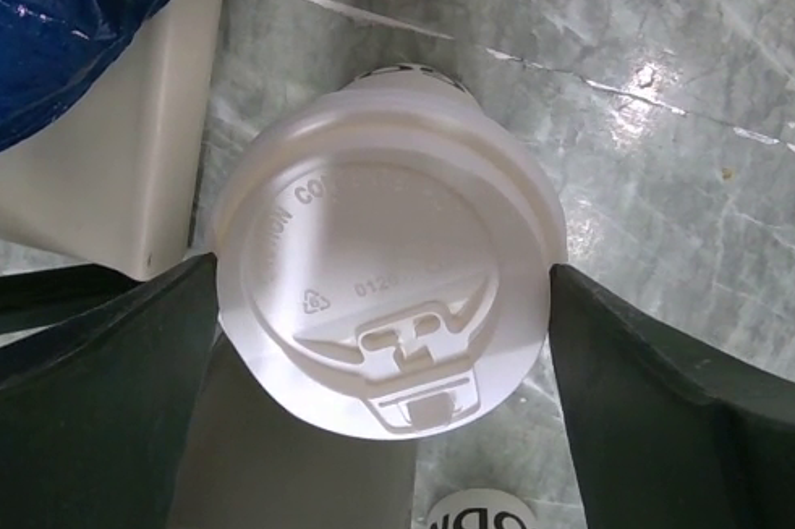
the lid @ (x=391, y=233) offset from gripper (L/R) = Right: 2 millimetres
